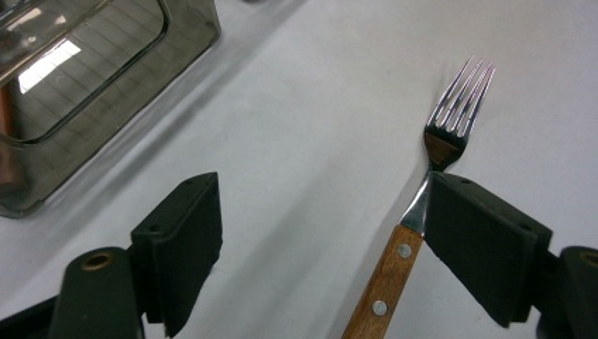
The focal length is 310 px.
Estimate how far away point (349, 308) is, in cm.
13.8
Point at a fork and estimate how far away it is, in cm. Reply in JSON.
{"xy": [449, 126], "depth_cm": 17.2}
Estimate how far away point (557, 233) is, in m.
0.154
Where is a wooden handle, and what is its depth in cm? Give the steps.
Position in the image: (377, 307)
Endpoints: (370, 280), (399, 294)
Apparent size = sqrt((399 - 370)**2 + (294 - 280)**2) = 32 px
Actual size ~ 1.3 cm
Distance from the camera = focal length * actual size / apparent size = 310 * 1.3 / 32 = 12.6 cm
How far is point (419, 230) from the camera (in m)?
0.142
